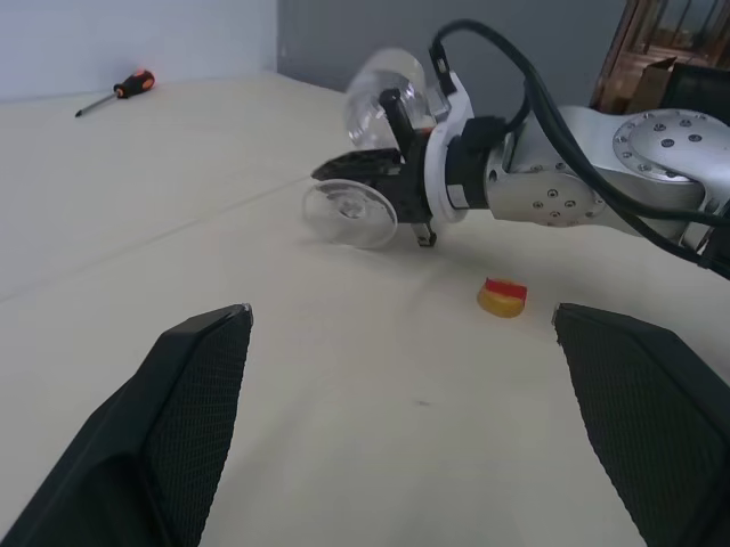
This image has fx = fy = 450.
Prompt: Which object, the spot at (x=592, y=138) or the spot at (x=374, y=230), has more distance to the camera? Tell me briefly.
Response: The spot at (x=374, y=230), by depth.

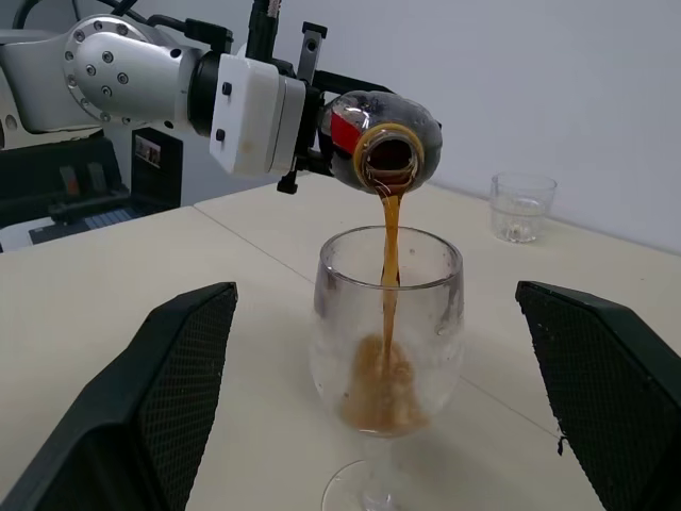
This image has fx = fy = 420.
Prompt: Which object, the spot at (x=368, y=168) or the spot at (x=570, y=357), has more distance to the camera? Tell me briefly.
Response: The spot at (x=368, y=168), by depth.

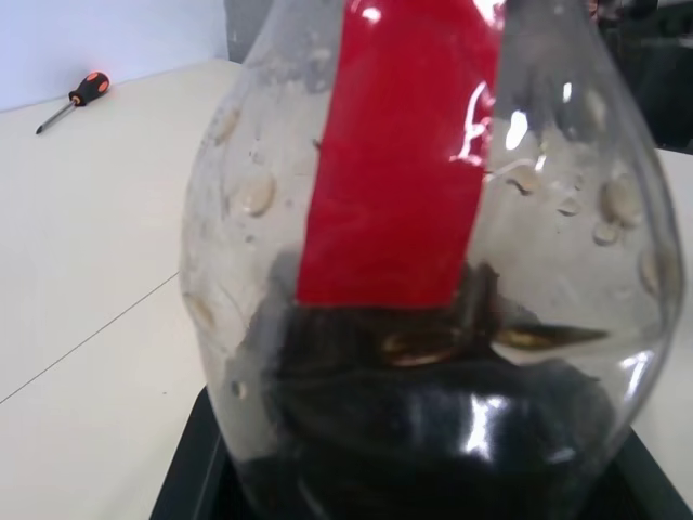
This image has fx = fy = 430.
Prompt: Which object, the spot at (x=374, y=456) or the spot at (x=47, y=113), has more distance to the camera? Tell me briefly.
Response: The spot at (x=47, y=113), by depth.

